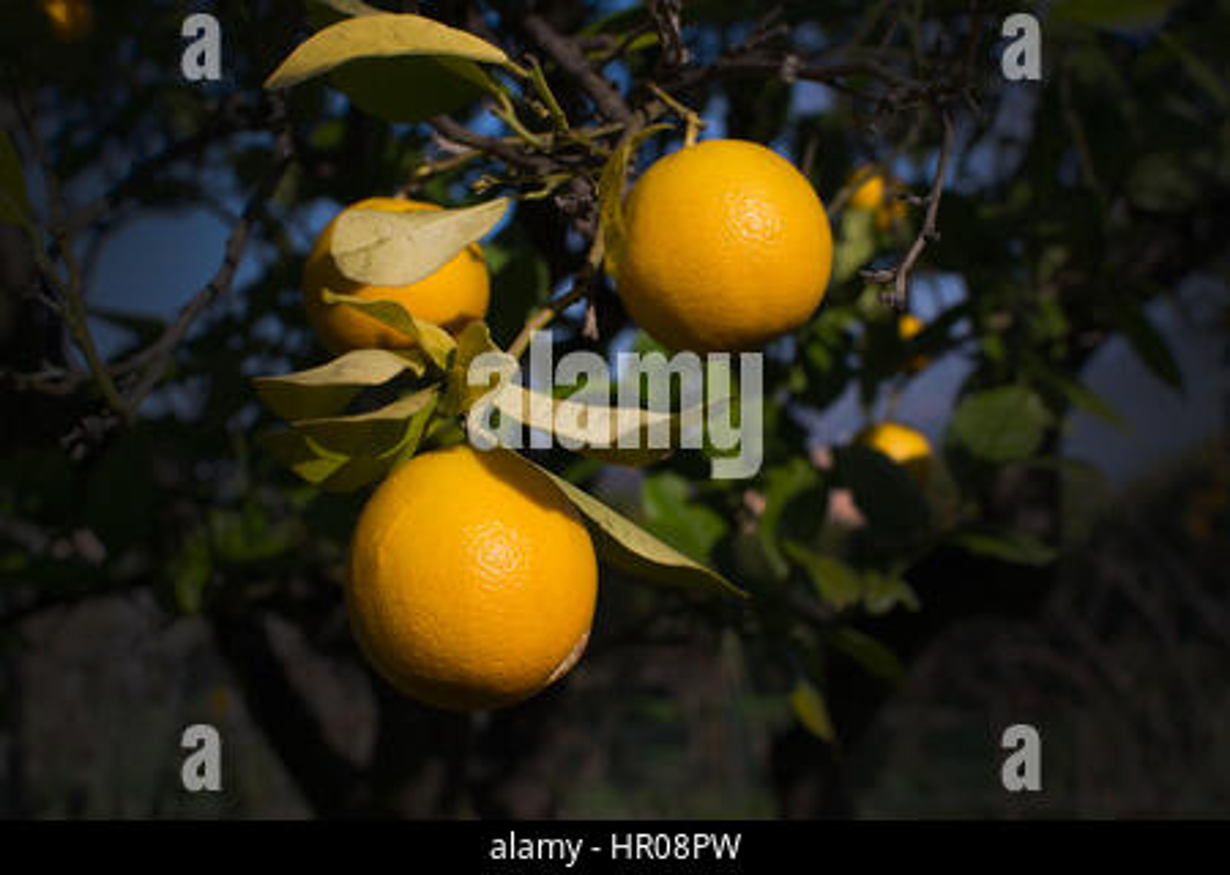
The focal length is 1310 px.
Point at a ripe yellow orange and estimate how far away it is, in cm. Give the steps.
Pixel: (471, 581)
Edges: (446, 449), (496, 706)
Apparent span = √((496 - 446)² + (706 - 449)²) = 262 px
Real span ≈ 7.9 cm
Distance = focal length · real span / apparent span = 1310 · 7.9 / 262 = 39.5 cm
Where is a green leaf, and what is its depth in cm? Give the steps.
Pixel: (378, 45)
Edges: (266, 80), (501, 50)
Apparent span = √((501 - 266)² + (80 - 50)²) = 237 px
Real span ≈ 6.8 cm
Distance = focal length · real span / apparent span = 1310 · 6.8 / 237 = 37.6 cm
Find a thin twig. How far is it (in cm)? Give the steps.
Pixel: (217, 283)
Edges: (132, 406), (288, 132)
Apparent span = √((288 - 132)² + (406 - 132)²) = 315 px
Real span ≈ 12.5 cm
Distance = focal length · real span / apparent span = 1310 · 12.5 / 315 = 52.0 cm
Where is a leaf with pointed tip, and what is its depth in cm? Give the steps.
Pixel: (597, 425)
Edges: (471, 408), (701, 425)
Apparent span = √((701 - 471)² + (425 - 408)²) = 231 px
Real span ≈ 6.9 cm
Distance = focal length · real span / apparent span = 1310 · 6.9 / 231 = 39.1 cm
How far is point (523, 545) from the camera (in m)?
0.393
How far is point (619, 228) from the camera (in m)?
0.411
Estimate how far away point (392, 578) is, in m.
0.394
